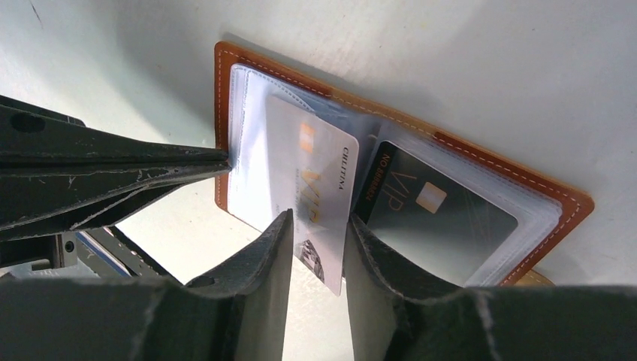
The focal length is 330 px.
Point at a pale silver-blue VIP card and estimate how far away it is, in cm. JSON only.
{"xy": [312, 150], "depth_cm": 13.8}
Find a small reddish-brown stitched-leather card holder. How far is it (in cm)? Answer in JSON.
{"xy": [544, 207], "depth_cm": 10.7}
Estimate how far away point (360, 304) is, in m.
0.099
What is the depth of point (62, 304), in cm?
3.2
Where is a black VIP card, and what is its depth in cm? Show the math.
Pixel: (436, 222)
Endpoints: (366, 180), (489, 255)
Span in pixels = √((489 - 366)² + (255 - 180)²) = 144 px
Real span ≈ 5.4 cm
Distance from the camera = focal length · real span / span in pixels = 330 · 5.4 / 144 = 12.4 cm
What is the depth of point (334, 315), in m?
0.218
